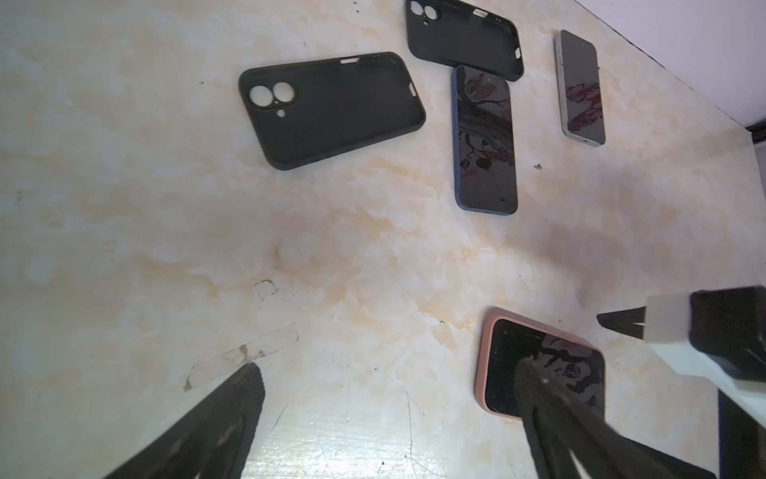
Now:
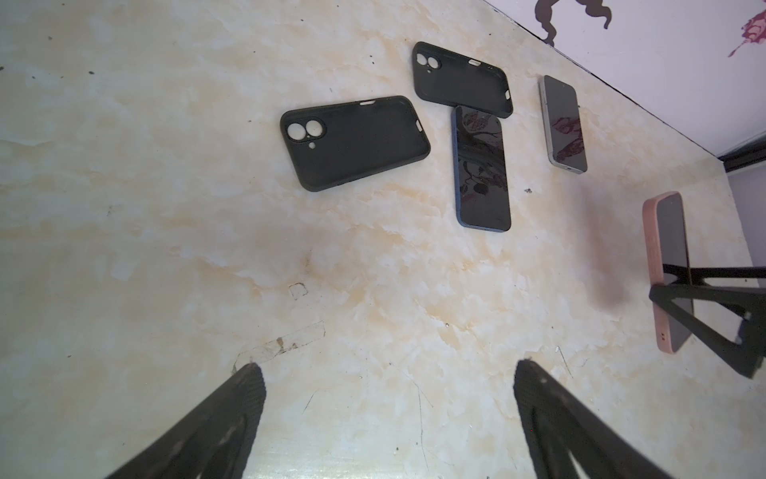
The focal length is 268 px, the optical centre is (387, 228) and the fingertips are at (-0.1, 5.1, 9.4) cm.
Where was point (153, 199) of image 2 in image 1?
[77, 182]
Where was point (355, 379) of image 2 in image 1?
[335, 388]
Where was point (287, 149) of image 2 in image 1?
[249, 118]
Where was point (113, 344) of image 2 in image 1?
[35, 359]
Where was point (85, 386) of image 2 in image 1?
out of view
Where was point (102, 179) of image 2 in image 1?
[8, 157]
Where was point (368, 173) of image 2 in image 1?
[350, 147]
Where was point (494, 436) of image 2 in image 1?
[492, 442]
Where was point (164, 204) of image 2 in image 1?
[91, 187]
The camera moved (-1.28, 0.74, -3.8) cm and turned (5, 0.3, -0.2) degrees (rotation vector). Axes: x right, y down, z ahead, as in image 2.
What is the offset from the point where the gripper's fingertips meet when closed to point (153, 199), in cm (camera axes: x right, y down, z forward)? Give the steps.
Same point in image 1: (77, 182)
Lens distortion: small
With the camera's turn undone = (77, 182) rotated by (-5, -0.3, 0.2) degrees = (77, 205)
Shift in x = 77 - 153 = -76 px
Pixels from centre = 77 - 387 = -310 px
Depth = (focal length * move right - pixels from centre * move ahead) / shift = (268 * (-1.28) - (-310) * (-3.8)) / (-76) = (-343.04 - 1178) / (-76) = -1521.04 / (-76) = 20.0 cm
Right of the camera ≈ -17.6 cm
Down from the camera ≈ -2.0 cm
From the fingertips = (right, down, depth) - fingertips = (-17.6, -2.0, 20.0) - (-0.1, 5.1, 9.4) = (-17.5, -7.1, 10.6) cm
Between the fingers? no
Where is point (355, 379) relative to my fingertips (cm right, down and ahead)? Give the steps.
Same point in image 1: (335, 388)
Lens distortion: small
With the camera's turn undone = (335, 388) rotated by (-5, -0.3, 0.2) degrees = (330, 422)
Shift in y = 422 - 379 = 43 px
Pixels from centre = 422 - 228 = 194 px
Depth = (focal length * move down - pixels from centre * move ahead) / shift = (268 * 0.74 - 194 * (-3.8)) / 43 = (198.32 - (-737.2)) / 43 = 935.52 / 43 = 21.8 cm
Right of the camera ≈ -2.6 cm
Down from the camera ≈ 11.6 cm
From the fingertips = (right, down, depth) - fingertips = (-2.6, 11.6, 21.8) - (-0.1, 5.1, 9.4) = (-2.5, 6.5, 12.4) cm
Between the fingers? no
